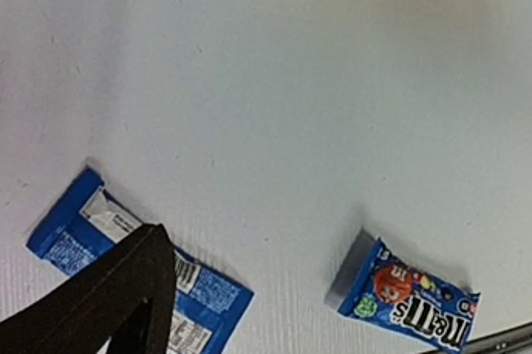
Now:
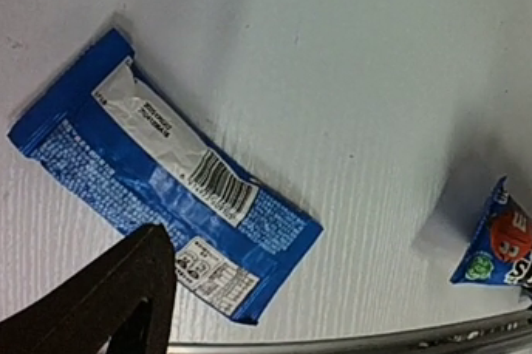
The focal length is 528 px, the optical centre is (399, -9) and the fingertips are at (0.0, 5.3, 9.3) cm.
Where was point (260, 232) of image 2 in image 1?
[206, 297]
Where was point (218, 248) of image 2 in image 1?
[178, 309]
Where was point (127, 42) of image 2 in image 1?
[98, 176]
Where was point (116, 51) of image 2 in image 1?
[92, 183]
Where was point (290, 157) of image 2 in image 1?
[221, 243]
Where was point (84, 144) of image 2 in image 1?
[78, 245]
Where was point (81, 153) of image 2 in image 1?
[77, 252]
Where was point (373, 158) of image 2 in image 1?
[283, 240]
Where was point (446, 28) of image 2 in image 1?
[326, 139]
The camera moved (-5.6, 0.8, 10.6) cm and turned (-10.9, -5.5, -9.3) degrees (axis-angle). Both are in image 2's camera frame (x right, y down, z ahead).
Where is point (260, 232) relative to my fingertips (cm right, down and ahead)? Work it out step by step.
Match in image 1: (206, 297)
Lens distortion: too large to triangulate
Depth ≈ 21.2 cm
Right of the camera ≈ -6.2 cm
Down from the camera ≈ 10.7 cm
Offset = (right, down, depth) - fingertips = (-6.2, 10.7, 21.2) - (0.0, 5.3, 9.3) = (-6.2, 5.4, 11.9) cm
Between the fingers? no
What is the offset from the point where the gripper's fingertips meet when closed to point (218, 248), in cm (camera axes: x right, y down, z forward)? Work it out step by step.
Match in image 1: (178, 309)
Lens distortion: too large to triangulate
Depth ≈ 20.0 cm
Right of the camera ≈ -7.8 cm
Down from the camera ≈ 11.1 cm
Offset = (right, down, depth) - fingertips = (-7.8, 11.1, 20.0) - (0.0, 5.3, 9.3) = (-7.8, 5.8, 10.7) cm
Between the fingers? no
